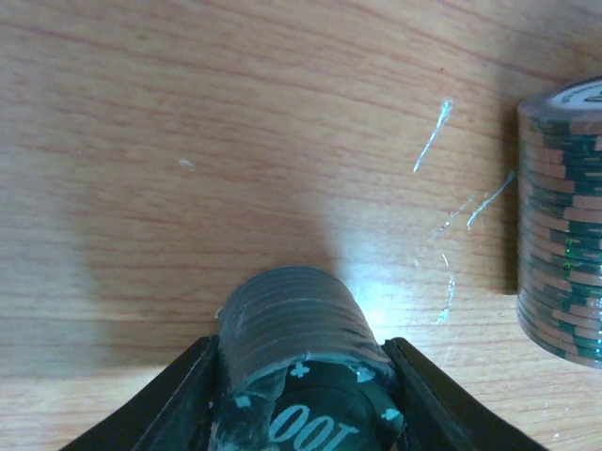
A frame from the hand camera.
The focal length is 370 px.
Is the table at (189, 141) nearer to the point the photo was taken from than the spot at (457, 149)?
yes
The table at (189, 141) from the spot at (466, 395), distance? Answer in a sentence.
Going straight from the table at (189, 141) to the spot at (466, 395) covers 7.2 centimetres.
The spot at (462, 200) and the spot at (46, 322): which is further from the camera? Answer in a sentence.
As for the spot at (462, 200) and the spot at (46, 322), the farther away is the spot at (462, 200).
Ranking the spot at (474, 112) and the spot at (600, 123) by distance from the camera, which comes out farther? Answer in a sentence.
In this photo, of the spot at (474, 112) and the spot at (600, 123), the more distant one is the spot at (474, 112).
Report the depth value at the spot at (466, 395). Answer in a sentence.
The distance from the camera to the spot at (466, 395) is 6.2 centimetres.
